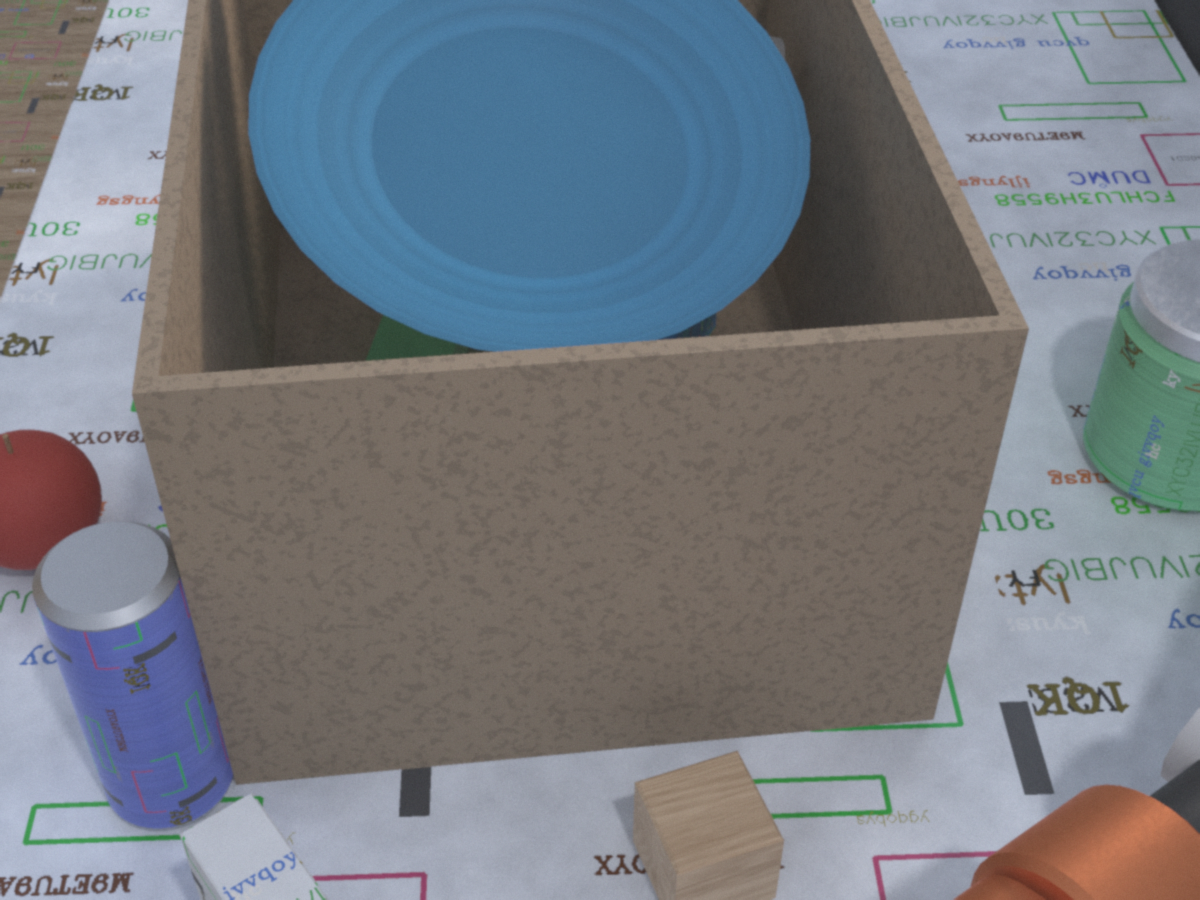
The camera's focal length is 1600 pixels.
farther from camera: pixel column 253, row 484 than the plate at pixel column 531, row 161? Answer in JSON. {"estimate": false}
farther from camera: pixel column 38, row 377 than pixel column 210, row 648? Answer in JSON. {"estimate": true}
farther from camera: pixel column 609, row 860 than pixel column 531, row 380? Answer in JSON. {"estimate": true}
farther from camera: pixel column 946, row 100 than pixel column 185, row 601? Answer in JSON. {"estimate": true}
